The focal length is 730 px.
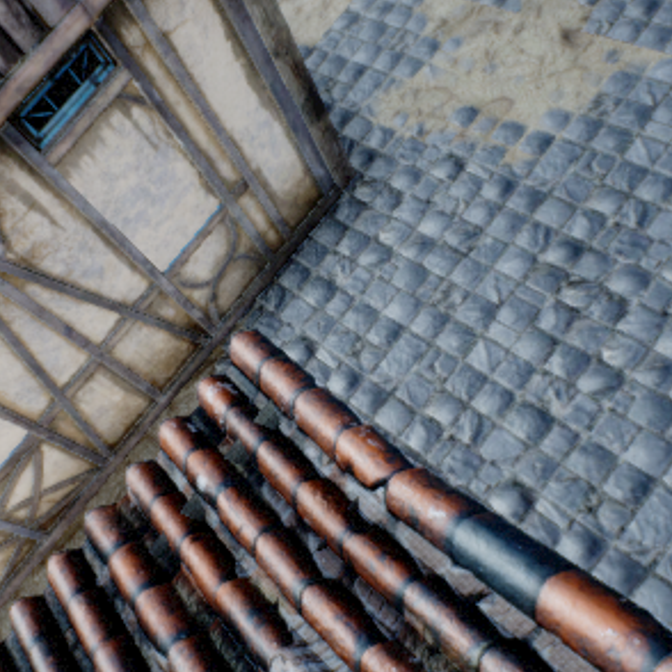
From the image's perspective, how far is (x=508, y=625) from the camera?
4.98 ft

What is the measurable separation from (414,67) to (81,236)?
3.77m

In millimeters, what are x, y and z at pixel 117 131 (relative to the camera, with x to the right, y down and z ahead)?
(-1378, -1279, 4445)

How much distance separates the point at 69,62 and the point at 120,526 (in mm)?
2873

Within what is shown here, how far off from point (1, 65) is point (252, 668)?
121 inches

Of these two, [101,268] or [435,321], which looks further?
[435,321]

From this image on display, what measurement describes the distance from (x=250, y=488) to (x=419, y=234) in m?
4.33

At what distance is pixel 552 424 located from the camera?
5163 mm

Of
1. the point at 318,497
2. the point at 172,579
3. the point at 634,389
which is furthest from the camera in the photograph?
the point at 634,389

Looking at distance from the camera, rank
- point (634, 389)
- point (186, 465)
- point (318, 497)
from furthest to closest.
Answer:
point (634, 389), point (186, 465), point (318, 497)

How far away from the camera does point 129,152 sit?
181 inches

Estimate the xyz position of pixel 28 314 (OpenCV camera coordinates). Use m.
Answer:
(-2.03, -0.14, 4.60)

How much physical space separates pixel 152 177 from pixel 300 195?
1616mm

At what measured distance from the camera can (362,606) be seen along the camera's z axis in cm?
168

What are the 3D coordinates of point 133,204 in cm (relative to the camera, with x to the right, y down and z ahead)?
(-138, -89, 483)

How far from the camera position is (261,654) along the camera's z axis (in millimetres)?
1729

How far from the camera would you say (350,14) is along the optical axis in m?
7.46

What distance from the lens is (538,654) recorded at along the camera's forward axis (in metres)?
1.46

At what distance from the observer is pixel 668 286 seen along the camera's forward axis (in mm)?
5337

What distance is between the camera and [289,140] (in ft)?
18.7

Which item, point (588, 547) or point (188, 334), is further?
point (188, 334)

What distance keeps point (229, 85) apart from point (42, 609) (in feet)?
12.3

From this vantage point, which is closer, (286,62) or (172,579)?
(172,579)
